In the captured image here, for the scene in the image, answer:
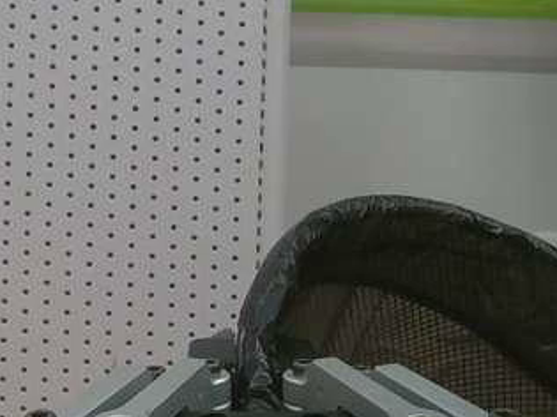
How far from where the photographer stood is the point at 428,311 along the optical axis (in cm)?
31.2

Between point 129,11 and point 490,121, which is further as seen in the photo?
point 490,121

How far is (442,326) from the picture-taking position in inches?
12.33

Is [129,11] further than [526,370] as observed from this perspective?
Yes

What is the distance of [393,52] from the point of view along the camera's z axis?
44.13 inches

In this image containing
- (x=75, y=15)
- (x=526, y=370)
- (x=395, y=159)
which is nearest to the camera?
(x=526, y=370)

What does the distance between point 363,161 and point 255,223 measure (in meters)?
0.576

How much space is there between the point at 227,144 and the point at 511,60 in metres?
0.732

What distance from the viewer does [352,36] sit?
3.648 feet

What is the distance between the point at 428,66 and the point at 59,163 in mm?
735

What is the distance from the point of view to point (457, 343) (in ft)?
1.028

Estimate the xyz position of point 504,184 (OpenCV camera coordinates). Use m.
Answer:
(0.360, -0.039, 1.153)

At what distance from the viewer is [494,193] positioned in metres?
1.151

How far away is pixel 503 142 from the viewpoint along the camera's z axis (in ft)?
3.770

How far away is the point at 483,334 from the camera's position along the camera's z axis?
314mm

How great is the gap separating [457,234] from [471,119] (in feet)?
2.916

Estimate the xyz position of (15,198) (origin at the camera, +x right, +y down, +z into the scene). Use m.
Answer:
(-0.215, -0.008, 0.551)

